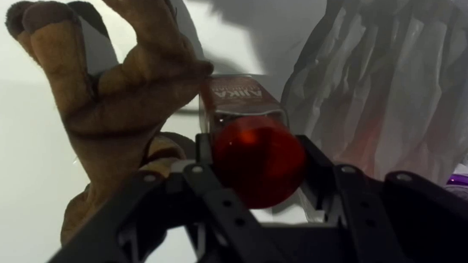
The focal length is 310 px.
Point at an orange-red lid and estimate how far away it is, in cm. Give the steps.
Pixel: (259, 159)
Opposite edges: (225, 126), (292, 193)
Size in the image = √((292 − 225)² + (193 − 126)²) = 95 px
Physical size ≈ 4.4 cm
Distance = focal length × physical size ÷ size in the image = 310 × 4.4 ÷ 95 = 14.4 cm
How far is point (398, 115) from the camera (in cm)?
17.0
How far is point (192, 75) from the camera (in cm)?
20.4
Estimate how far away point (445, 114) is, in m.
0.15
